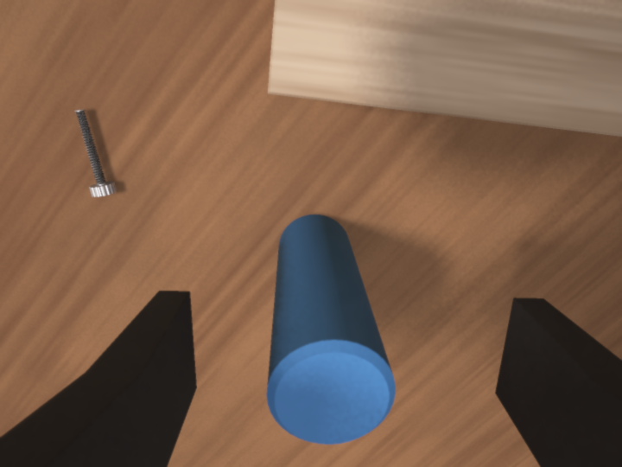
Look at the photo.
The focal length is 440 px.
the cylinder located at 325,339 camera depth ... 7.6 cm
the block located at 457,58 camera depth ... 8.6 cm
the point at 416,3 camera depth ... 8.2 cm
the bolt located at 94,160 camera depth ... 12.9 cm
the point at 141,124 camera depth ... 13.0 cm
the point at 600,34 camera depth ... 8.5 cm
the point at 568,42 observed depth ... 8.6 cm
